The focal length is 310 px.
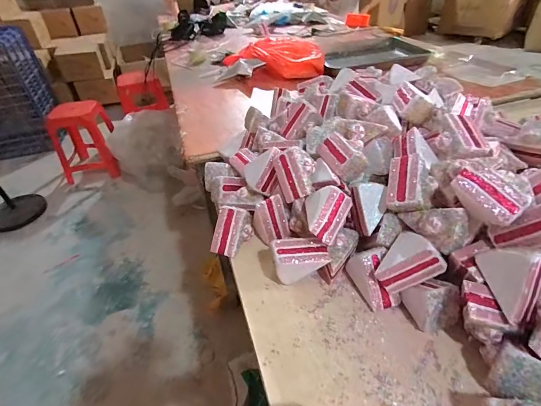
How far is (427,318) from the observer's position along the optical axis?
42.0cm

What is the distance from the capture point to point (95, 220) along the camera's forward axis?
1.61 meters

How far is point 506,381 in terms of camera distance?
35.9 centimetres

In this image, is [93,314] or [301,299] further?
[93,314]

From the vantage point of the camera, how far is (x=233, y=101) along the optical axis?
1043mm

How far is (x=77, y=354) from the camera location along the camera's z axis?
1134mm

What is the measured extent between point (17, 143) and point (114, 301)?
5.622 ft

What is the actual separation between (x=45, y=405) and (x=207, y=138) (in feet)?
3.52

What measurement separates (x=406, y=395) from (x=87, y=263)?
56.52 inches

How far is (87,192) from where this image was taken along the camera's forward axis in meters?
1.86

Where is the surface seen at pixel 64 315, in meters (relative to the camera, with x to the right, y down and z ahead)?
(-0.833, 0.455, 1.219)

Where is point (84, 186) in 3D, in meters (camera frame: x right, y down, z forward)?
(-1.217, -0.106, 1.975)

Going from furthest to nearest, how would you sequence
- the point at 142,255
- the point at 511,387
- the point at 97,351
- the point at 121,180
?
the point at 121,180 > the point at 142,255 > the point at 97,351 > the point at 511,387

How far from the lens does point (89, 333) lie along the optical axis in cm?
117.8

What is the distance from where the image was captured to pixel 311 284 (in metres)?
0.50

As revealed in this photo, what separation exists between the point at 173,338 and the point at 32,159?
73.45 inches

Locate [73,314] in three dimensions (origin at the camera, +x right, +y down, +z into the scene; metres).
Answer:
(-0.805, 0.454, 1.230)

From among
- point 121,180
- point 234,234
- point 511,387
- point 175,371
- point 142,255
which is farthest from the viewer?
point 121,180

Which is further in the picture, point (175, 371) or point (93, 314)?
point (93, 314)

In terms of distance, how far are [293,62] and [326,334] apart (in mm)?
1000

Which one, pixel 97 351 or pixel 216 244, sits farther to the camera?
pixel 97 351

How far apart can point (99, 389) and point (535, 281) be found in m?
1.23

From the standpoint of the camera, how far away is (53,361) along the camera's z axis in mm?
1110
